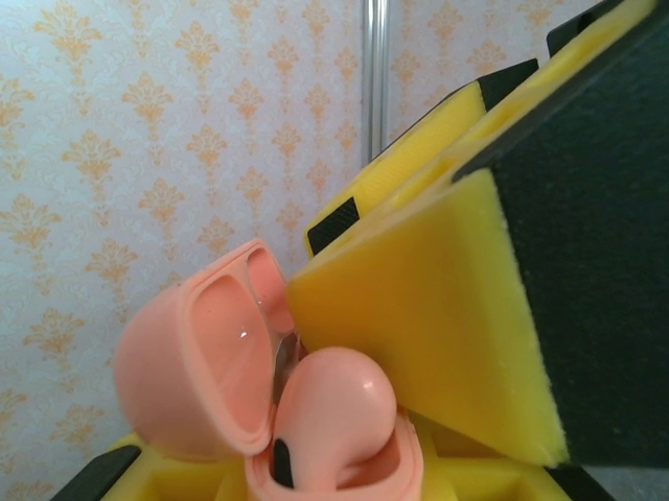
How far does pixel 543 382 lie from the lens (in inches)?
1.74

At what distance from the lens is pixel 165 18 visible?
1.550 feet

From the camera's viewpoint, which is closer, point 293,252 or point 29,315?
point 29,315

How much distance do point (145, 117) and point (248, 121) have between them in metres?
0.148

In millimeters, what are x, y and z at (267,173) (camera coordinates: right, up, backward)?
(-96, 119, -630)

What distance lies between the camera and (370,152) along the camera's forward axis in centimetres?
77.4

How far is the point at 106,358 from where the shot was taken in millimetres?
499

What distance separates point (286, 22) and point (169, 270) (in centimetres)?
39.5

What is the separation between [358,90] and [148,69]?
387 mm

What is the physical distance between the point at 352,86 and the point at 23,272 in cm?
57.2

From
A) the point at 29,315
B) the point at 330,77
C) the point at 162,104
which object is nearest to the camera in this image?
the point at 29,315

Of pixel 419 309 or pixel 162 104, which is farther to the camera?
pixel 162 104

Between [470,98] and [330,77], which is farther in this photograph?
[330,77]

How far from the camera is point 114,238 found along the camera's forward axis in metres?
0.480

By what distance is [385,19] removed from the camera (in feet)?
2.339

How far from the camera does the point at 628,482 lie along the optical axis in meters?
0.506

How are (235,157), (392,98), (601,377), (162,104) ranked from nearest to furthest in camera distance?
(601,377) → (162,104) → (235,157) → (392,98)

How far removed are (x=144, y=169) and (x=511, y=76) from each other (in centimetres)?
47.6

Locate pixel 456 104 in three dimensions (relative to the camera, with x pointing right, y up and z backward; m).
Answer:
(0.031, 0.036, -0.101)

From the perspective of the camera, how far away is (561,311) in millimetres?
43

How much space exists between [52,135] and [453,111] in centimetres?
45.0

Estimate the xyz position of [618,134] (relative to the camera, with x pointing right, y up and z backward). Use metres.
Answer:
(0.027, 0.011, -0.038)

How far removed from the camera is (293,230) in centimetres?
69.5
